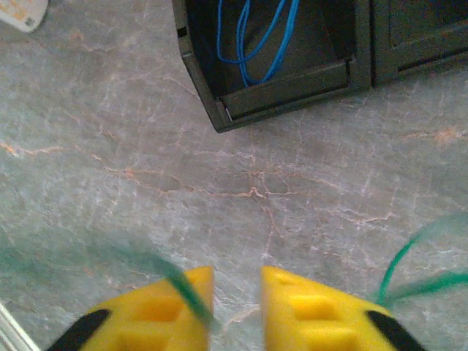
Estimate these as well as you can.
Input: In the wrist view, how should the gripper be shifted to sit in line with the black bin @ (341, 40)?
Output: 7.9 cm to the right and 6.9 cm up should do it.
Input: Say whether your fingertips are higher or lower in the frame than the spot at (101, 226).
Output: In the frame, the fingertips appear lower than the spot at (101, 226).
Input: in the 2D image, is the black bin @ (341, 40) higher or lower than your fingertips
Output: The black bin @ (341, 40) is higher in the 2D image.
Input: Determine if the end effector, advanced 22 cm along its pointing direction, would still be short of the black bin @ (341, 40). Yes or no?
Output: no
